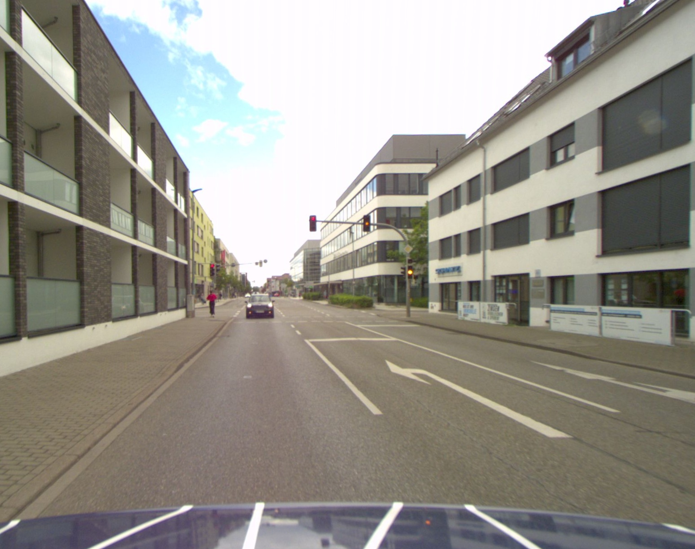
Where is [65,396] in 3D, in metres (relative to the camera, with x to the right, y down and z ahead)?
(-4.58, 1.98, 5.73)

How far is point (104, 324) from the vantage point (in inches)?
425

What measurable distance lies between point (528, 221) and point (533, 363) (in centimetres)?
1099

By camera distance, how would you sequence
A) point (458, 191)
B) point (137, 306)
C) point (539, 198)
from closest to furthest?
point (137, 306) < point (539, 198) < point (458, 191)

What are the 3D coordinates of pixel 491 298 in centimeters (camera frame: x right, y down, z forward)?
(671, 125, 2222)

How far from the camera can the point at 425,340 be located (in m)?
14.6

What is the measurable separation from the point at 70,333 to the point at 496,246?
19.3 m

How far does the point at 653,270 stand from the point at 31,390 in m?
16.1

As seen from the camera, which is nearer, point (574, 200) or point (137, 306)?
point (137, 306)

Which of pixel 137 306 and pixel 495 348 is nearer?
pixel 495 348

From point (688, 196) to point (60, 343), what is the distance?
1657cm

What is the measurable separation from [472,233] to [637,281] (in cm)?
1021

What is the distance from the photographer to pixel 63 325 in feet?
27.7

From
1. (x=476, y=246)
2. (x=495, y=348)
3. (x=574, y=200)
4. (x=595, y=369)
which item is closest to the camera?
(x=595, y=369)

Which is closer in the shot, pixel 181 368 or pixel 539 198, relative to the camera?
pixel 181 368

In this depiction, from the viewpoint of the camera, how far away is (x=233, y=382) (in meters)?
7.52

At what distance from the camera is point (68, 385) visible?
6399 mm

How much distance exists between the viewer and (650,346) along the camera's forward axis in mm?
12371

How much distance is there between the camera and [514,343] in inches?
542

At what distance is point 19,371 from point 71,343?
6.88ft

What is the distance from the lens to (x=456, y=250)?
85.6 feet

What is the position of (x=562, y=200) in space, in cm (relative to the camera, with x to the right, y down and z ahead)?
(763, -267, 1756)

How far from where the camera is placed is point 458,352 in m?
11.7
